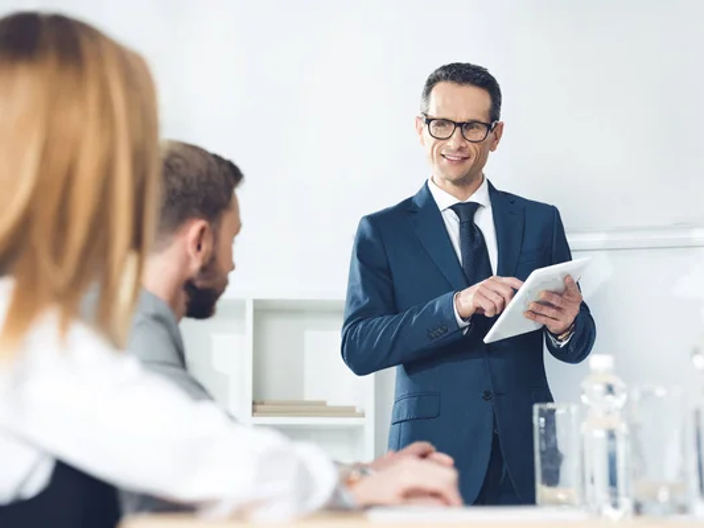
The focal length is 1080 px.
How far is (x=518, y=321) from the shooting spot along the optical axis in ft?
7.92

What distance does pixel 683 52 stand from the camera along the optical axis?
340 cm

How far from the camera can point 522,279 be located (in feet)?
8.87

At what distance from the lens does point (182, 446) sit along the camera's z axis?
110 centimetres

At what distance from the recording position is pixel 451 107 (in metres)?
2.87

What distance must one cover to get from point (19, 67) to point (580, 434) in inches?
33.8

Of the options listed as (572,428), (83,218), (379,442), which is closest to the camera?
(83,218)

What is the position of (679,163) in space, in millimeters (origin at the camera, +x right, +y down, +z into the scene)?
(1024, -316, 3369)

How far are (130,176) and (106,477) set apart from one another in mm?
330

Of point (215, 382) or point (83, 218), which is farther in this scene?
point (215, 382)

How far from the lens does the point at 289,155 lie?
360cm

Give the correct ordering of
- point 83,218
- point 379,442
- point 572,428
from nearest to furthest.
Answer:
point 83,218 → point 572,428 → point 379,442

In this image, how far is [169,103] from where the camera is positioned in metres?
3.67

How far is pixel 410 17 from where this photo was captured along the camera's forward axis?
3.61m

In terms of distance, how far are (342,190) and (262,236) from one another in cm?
31

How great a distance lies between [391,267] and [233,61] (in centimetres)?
129

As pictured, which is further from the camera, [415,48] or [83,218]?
[415,48]

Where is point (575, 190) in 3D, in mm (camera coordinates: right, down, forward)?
(704, -231, 3401)

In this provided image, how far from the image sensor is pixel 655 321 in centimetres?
331

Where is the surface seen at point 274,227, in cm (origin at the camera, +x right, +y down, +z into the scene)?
(-26, -12, 357)

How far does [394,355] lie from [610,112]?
4.46 feet

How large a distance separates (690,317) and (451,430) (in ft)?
3.68
